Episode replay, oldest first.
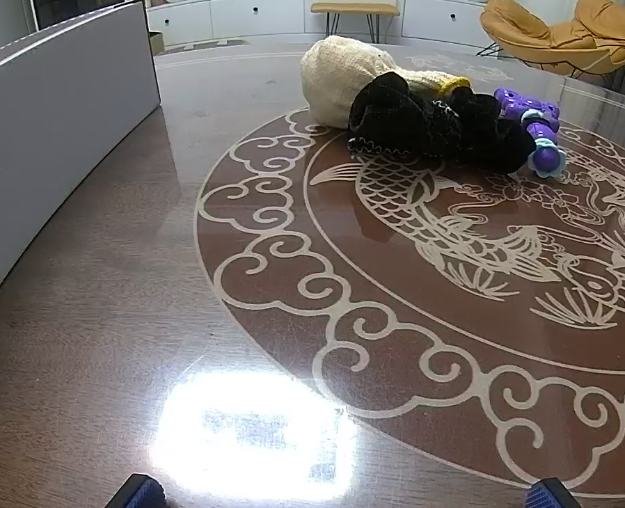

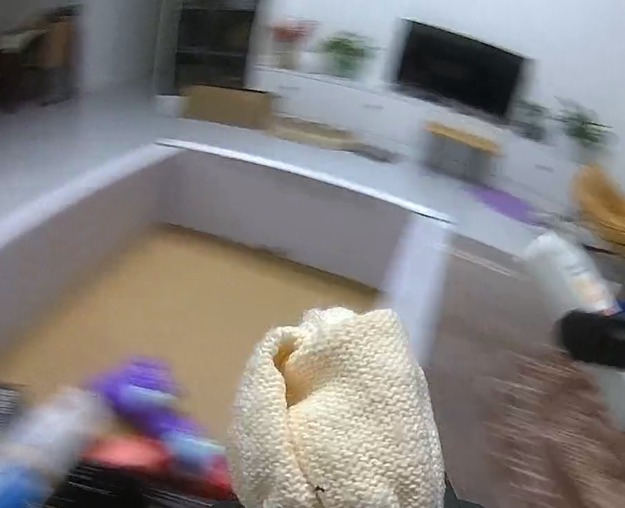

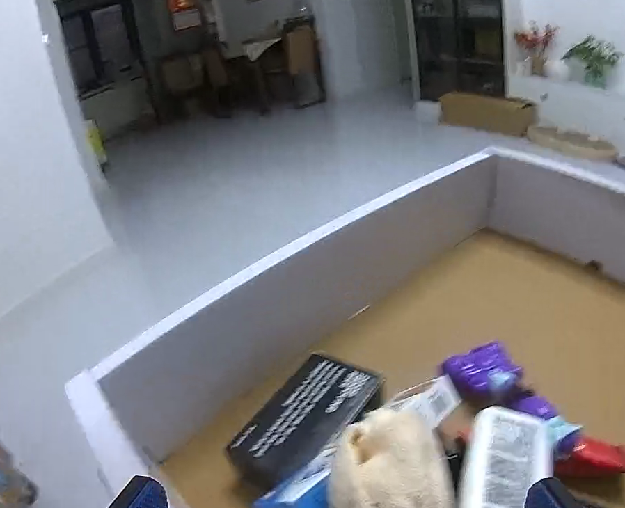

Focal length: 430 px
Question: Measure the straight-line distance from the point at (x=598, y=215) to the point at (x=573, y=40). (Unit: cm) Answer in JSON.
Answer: {"estimate_cm": 280.2}

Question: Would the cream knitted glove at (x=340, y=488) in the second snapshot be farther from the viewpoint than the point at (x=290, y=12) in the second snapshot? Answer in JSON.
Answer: {"estimate": false}

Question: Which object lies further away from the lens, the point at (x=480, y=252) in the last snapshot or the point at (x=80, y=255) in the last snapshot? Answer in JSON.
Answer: {"estimate": "point at (x=80, y=255) in the last snapshot"}

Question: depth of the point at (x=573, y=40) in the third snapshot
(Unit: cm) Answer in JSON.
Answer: {"estimate_cm": 226.2}

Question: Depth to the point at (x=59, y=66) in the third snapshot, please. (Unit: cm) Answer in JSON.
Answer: {"estimate_cm": 251.9}

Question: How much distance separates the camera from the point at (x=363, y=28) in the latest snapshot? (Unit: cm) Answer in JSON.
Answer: {"estimate_cm": 355.5}

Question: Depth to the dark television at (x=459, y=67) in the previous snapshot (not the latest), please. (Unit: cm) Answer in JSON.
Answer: {"estimate_cm": 254.6}

